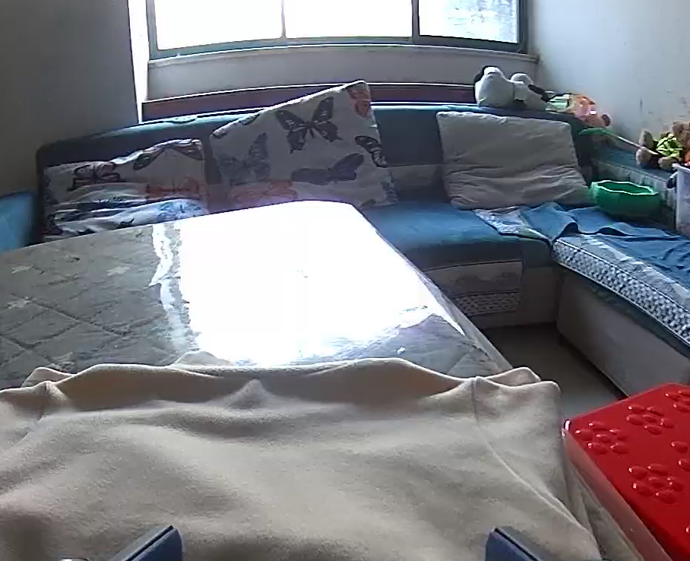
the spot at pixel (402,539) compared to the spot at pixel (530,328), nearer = spot at pixel (402,539)
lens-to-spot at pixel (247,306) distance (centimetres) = 41
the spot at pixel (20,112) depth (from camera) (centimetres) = 193
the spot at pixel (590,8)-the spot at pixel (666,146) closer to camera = spot at pixel (666,146)
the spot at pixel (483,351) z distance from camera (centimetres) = 33
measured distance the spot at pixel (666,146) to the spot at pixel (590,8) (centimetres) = 93
